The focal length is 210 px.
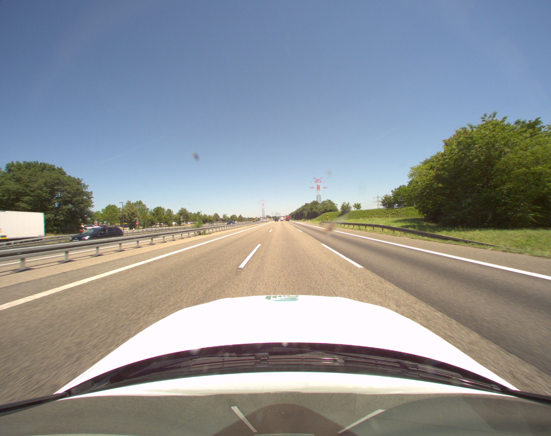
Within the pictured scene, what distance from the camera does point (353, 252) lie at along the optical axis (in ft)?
29.1

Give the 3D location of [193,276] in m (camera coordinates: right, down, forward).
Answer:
(-2.22, 1.51, 5.33)

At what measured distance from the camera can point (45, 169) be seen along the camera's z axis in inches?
1711

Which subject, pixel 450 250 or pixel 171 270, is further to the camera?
pixel 450 250

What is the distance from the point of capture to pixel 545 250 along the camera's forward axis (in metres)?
7.54

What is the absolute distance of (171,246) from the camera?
475 inches

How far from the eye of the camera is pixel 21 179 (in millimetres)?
37405

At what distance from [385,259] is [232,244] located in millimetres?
8535

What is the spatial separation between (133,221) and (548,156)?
79.5 m

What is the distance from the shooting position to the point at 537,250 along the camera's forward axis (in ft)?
29.5

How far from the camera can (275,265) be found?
6.62 metres

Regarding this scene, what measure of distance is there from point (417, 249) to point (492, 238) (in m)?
6.39

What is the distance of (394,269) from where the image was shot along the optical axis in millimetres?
5877

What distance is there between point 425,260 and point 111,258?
1202cm

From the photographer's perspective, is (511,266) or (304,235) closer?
(511,266)

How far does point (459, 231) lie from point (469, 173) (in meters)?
5.06

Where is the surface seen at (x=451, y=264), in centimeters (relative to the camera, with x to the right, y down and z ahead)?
(530, 144, 636)

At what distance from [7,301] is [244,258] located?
5.50 m

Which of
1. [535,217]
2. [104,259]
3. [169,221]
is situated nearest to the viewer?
[104,259]

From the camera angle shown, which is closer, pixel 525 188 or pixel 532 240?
pixel 532 240

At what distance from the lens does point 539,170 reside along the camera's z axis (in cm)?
1252

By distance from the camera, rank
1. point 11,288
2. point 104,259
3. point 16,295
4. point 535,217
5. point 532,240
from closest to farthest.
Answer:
1. point 16,295
2. point 11,288
3. point 104,259
4. point 532,240
5. point 535,217

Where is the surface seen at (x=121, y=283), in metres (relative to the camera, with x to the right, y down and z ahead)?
(-3.84, 1.60, 5.03)
